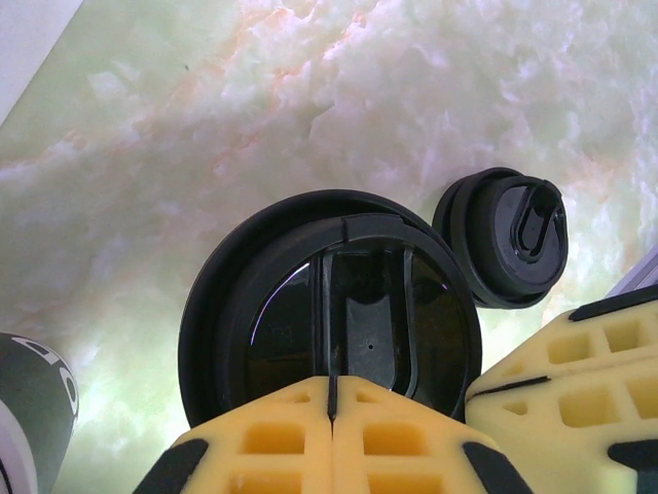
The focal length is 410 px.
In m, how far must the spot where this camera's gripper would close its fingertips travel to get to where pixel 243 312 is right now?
0.026

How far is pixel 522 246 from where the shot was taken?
0.776 ft

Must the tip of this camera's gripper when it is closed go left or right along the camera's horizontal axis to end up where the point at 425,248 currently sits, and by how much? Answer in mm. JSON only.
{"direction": "right", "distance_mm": 26}

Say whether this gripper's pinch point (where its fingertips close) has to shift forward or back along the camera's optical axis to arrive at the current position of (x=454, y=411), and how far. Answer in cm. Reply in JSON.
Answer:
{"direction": "forward", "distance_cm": 1.9}

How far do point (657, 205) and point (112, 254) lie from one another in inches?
15.97

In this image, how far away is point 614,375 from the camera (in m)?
0.084

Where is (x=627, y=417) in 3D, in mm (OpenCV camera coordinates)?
(56, 32, 76)

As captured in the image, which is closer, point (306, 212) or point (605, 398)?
point (605, 398)

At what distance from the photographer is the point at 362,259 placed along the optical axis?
0.111 meters

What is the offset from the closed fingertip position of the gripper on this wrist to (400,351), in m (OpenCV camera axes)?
(0.019, -0.001, 0.016)

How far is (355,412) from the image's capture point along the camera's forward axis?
0.239 feet

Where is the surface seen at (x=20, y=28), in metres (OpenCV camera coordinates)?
(-0.141, -0.099, 0.183)

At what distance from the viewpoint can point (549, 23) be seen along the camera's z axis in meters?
0.306

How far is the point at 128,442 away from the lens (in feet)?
0.614

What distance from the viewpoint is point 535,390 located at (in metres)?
0.093

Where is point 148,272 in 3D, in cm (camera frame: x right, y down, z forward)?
(-8.8, 1.2, 19.6)

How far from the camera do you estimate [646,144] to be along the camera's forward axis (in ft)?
1.100

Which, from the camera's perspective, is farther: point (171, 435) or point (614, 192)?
point (614, 192)

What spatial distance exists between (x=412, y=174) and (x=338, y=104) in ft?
0.205

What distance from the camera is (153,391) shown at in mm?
193

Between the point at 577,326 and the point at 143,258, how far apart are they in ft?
0.592

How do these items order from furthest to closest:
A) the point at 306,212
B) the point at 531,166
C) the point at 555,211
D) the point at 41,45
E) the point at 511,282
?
1. the point at 531,166
2. the point at 555,211
3. the point at 511,282
4. the point at 41,45
5. the point at 306,212

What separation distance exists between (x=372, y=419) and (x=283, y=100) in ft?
0.642

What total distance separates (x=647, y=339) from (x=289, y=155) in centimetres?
18.0

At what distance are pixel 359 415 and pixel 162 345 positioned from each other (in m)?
0.152

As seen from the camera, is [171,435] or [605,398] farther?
[171,435]

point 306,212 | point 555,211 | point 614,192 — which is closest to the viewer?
point 306,212
